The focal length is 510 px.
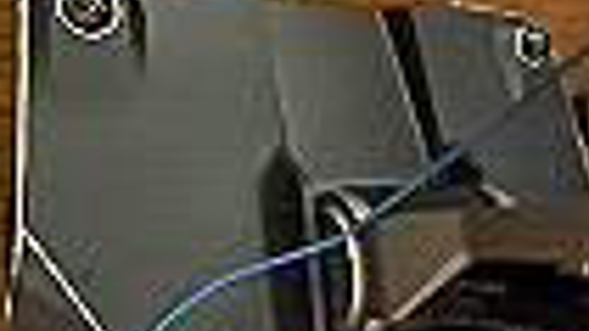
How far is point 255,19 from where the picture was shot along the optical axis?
521mm

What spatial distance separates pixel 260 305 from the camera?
44.0 centimetres

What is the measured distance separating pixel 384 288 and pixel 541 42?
0.466 m

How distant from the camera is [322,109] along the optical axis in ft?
1.834

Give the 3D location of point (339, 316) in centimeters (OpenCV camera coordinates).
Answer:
(3.5, 11.8, 40.3)

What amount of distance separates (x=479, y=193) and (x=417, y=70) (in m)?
0.203

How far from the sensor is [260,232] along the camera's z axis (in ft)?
1.493

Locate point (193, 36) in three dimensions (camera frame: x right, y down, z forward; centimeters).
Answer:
(-9.8, -12.6, 49.3)

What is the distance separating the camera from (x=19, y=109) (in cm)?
42.3

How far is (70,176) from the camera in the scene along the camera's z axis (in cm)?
42.3

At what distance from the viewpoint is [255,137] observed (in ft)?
1.580

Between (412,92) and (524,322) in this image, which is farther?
(412,92)

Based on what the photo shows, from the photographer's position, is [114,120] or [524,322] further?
[114,120]

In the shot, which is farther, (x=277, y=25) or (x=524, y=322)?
(x=277, y=25)

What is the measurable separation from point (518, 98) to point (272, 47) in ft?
1.054

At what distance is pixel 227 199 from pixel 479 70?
1.226 ft

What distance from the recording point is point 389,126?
23.14 inches

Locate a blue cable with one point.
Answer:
(294, 255)
